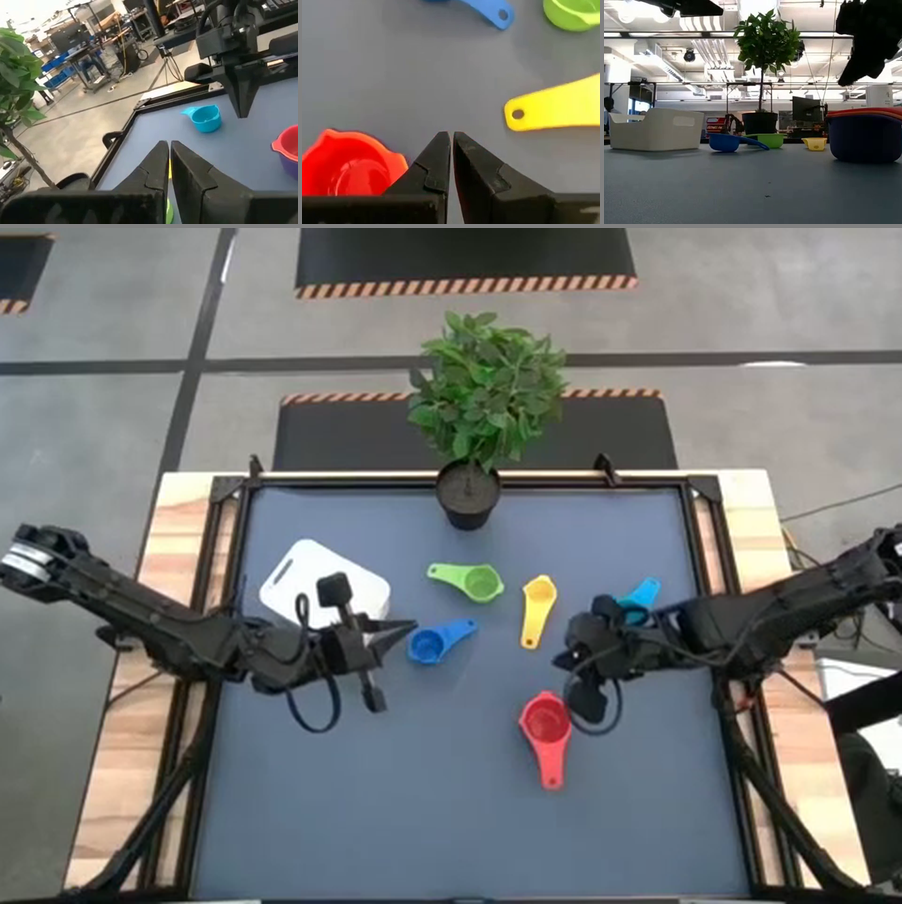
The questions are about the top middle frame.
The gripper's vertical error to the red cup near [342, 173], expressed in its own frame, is 0.06 m down.
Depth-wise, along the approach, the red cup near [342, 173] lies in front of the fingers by 0.07 m.
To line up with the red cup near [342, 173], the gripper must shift left.
